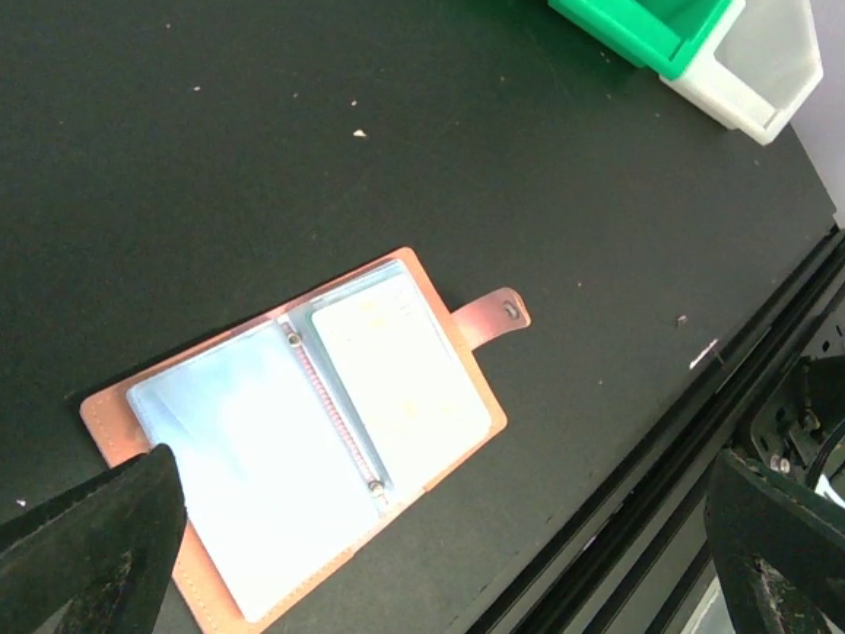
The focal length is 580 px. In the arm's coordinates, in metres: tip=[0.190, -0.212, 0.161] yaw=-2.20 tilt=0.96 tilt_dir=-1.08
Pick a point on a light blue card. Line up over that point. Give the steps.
Light blue card: pixel (251, 474)
Spot straight below the gripper: (235, 501)
Offset right in the picture ≈ 0.005 m
Offset up in the picture ≈ 0.011 m
Picture right, in the arm's axes = (cos(yaw), sin(yaw)) = (cos(-2.20), sin(-2.20)) = (-0.589, -0.808)
Picture up, in the arm's axes = (-sin(yaw), cos(yaw)) = (0.808, -0.589)
Move = offset right · picture right + offset up · picture up = 0.005 · (-0.589, -0.808) + 0.011 · (0.808, -0.589) = (0.006, -0.011) m
Goal = tip + move = (0.190, -0.212) + (0.006, -0.011) = (0.196, -0.223) m
Distance to move = √(0.006² + (-0.011)²) = 0.013 m
Lined up before the move (within 0.02 m)? 0.013 < 0.02, so yes
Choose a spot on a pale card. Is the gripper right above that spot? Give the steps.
Pale card: pixel (404, 373)
Spot straight below the gripper: (235, 501)
Offset right in the picture ≈ 0.067 m
Offset up in the picture ≈ 0.057 m
Picture right, in the arm's axes = (cos(yaw), sin(yaw)) = (cos(-2.20), sin(-2.20)) = (-0.589, -0.808)
Picture up, in the arm's axes = (-sin(yaw), cos(yaw)) = (0.808, -0.589)
Move = offset right · picture right + offset up · picture up = 0.067 · (-0.589, -0.808) + 0.057 · (0.808, -0.589) = (0.007, -0.088) m
Goal = tip + move = (0.190, -0.212) + (0.007, -0.088) = (0.197, -0.300) m
Distance to move = √(0.007² + (-0.088)²) = 0.088 m
Lined up (within 0.02 m)? 0.088 ≥ 0.02, so no
